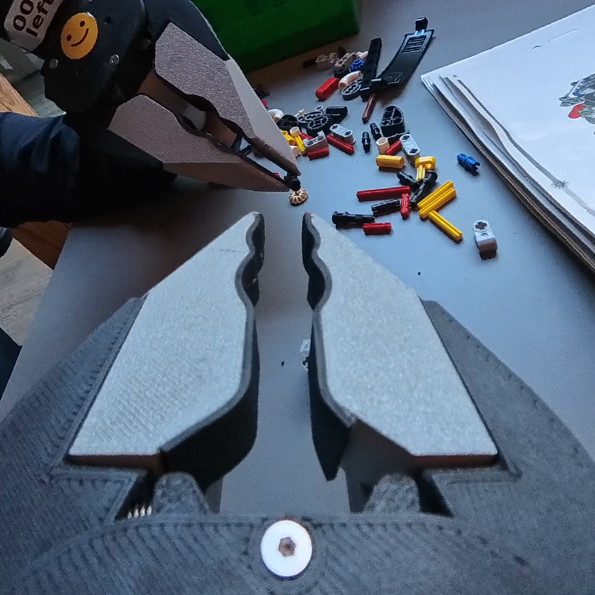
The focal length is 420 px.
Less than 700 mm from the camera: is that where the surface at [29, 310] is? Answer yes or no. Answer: No.
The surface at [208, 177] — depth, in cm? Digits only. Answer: 20.2
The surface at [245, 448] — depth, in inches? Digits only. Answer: 3.2
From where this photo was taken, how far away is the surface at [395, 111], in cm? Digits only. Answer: 28.0
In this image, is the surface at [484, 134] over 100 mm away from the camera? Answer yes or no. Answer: Yes.
